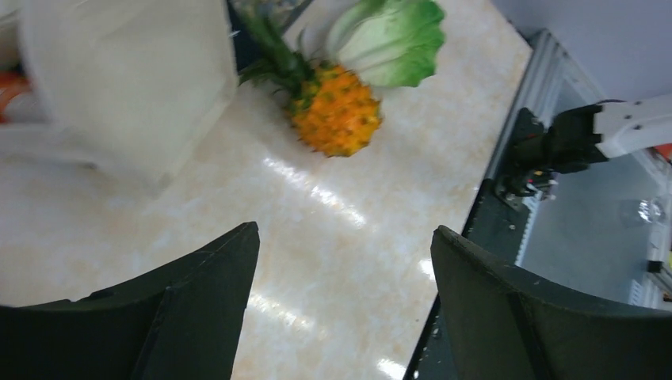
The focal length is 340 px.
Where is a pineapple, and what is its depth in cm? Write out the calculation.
Pixel: (333, 111)
Edges: (256, 62), (371, 135)
Size in pixels = sqrt((371 - 256)**2 + (135 - 62)**2) = 136 px
True size ~ 15.1 cm
Depth = focal length * true size / size in pixels = 340 * 15.1 / 136 = 37.8 cm
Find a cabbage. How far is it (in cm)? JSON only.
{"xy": [391, 36], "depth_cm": 42.3}
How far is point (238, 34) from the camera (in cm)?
34.9
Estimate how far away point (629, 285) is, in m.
0.74
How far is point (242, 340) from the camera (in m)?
0.38
